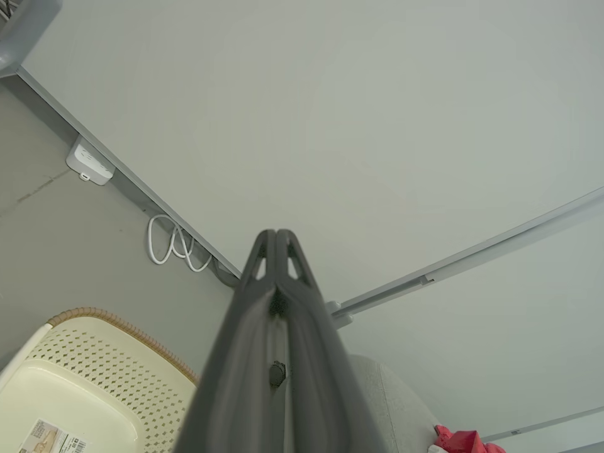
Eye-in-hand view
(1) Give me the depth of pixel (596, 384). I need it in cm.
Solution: Around 121.4 centimeters
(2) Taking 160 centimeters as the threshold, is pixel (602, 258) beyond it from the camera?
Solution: No
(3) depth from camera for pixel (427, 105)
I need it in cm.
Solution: Around 60.0 centimeters
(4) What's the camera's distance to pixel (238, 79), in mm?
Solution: Around 561 millimeters
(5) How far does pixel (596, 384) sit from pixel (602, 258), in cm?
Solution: Around 72.8 centimeters
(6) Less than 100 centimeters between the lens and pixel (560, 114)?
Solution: Yes
